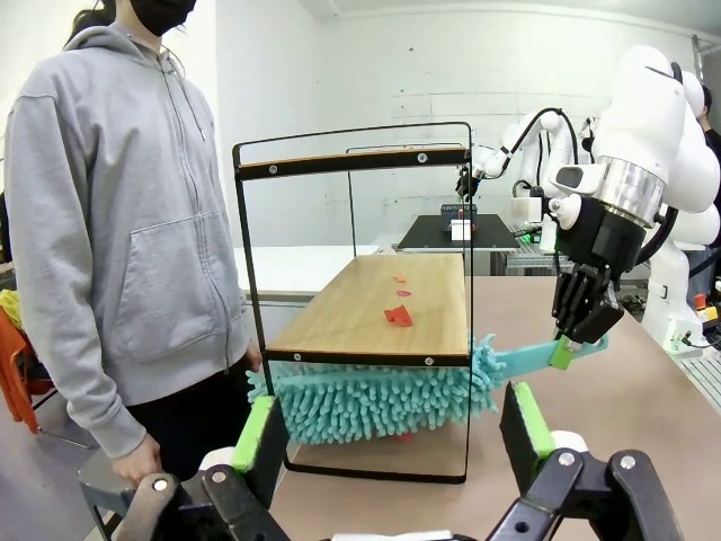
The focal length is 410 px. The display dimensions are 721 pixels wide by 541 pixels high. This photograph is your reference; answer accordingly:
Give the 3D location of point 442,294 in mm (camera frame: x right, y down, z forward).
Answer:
(104, 23, 514)

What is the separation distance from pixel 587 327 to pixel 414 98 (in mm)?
3379

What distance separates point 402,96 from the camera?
333.0 centimetres

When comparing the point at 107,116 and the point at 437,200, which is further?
the point at 437,200

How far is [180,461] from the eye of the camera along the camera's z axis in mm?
617

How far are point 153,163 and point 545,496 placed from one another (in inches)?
23.65

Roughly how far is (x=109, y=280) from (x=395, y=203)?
10.610 ft

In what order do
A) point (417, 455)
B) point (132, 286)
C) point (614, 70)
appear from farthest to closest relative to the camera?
point (614, 70) > point (132, 286) > point (417, 455)

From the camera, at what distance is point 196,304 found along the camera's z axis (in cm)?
60.3

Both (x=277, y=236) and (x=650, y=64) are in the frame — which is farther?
(x=277, y=236)

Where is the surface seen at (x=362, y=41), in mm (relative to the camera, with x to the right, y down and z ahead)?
(10, -2094, 3220)

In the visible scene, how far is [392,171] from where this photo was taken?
3.524m

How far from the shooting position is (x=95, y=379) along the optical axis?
0.435 m

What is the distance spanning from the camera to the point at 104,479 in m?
0.896

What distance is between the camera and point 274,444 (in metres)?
0.127

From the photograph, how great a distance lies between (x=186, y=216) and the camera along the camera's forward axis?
23.26 inches

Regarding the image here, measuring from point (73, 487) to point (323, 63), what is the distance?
141.54 inches

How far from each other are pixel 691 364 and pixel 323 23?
145.80 inches

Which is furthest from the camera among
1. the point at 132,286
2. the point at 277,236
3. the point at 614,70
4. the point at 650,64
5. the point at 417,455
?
the point at 614,70

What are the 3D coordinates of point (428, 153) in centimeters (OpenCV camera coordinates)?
(5.3, -9.6, 30.8)

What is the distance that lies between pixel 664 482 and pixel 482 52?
11.914 ft

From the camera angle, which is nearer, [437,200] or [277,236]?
[277,236]

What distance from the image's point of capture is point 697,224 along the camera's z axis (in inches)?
27.81
